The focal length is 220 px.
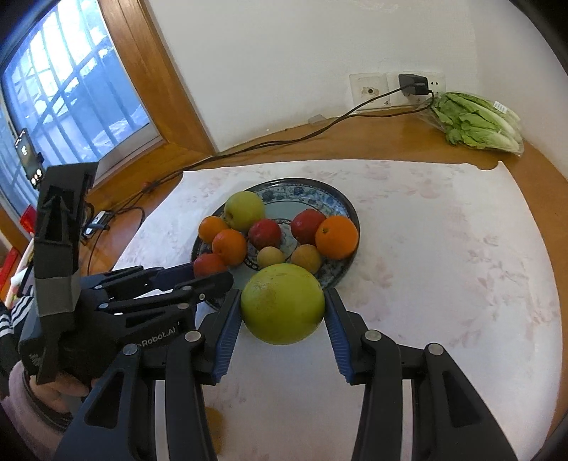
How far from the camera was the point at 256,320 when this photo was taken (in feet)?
0.329

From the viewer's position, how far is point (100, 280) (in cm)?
13.3

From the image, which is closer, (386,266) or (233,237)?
(386,266)

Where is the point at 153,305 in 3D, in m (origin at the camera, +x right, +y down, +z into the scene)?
(-0.080, 0.041, 0.111)

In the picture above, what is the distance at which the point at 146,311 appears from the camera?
10.2 cm

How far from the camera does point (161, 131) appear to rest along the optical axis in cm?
38.8

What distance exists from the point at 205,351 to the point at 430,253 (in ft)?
0.629

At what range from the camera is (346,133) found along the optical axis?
0.362 m

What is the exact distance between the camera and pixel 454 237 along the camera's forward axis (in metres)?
0.167

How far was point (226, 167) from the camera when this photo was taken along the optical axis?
15.42 inches

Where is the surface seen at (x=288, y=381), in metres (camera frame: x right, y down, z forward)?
(0.003, 0.106, 0.139)

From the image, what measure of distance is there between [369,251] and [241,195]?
0.139 meters

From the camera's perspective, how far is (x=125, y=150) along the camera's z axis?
1.602 feet

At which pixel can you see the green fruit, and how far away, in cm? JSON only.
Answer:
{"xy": [282, 303], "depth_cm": 9.8}

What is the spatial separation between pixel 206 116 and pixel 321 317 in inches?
17.98

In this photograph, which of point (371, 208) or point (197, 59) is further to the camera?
point (197, 59)

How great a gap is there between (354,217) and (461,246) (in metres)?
0.113

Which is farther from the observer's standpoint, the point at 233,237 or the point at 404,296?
the point at 233,237
